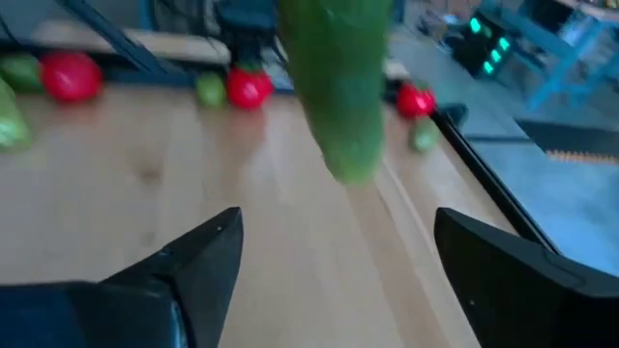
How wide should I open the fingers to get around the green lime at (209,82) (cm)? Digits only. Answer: 4.2
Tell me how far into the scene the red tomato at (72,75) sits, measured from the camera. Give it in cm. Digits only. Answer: 41.7
